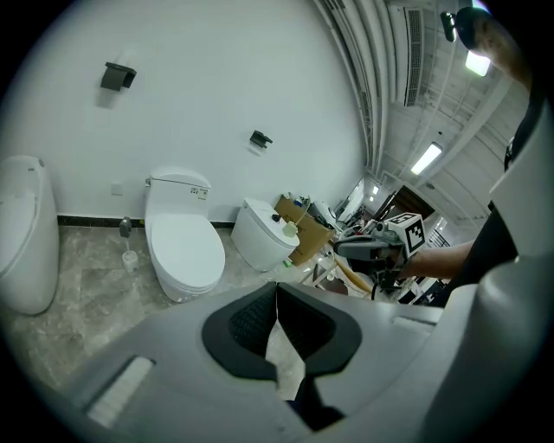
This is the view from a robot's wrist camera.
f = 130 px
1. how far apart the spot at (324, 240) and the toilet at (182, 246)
1.66 m
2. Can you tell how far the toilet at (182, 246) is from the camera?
0.54 m
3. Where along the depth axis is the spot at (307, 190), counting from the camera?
2.32 m
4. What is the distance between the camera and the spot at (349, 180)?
3.46 m
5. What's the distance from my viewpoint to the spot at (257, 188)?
1.53 m
